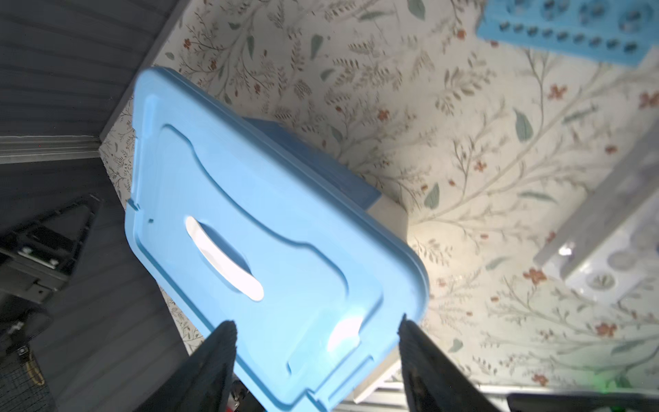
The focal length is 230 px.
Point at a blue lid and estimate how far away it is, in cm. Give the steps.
Pixel: (259, 248)
Edge pixels: (136, 139), (377, 365)
Span in pixels = sqrt((377 - 136)**2 + (365 - 139)**2) = 330 px
True span ~ 31.8 cm
Depth = focal length * true span / span in pixels = 230 * 31.8 / 330 = 22.2 cm
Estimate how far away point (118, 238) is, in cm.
69.0
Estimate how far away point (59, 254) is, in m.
0.226
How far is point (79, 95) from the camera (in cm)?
54.7
